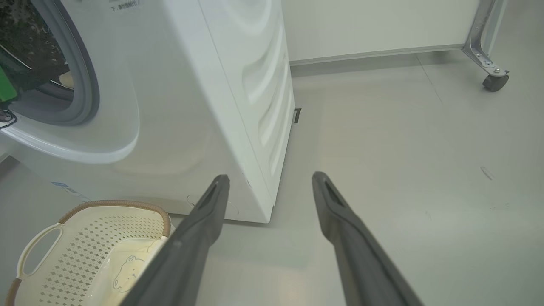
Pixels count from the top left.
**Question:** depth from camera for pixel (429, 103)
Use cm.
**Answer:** 59.5 centimeters

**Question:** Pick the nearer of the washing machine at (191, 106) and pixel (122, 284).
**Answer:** the washing machine at (191, 106)

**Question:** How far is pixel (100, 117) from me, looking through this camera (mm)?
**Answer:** 309 millimeters

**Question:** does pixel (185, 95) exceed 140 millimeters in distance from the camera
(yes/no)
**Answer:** yes

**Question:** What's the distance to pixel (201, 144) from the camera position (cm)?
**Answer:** 27.5 centimeters

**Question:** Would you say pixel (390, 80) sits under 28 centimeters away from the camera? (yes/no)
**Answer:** no

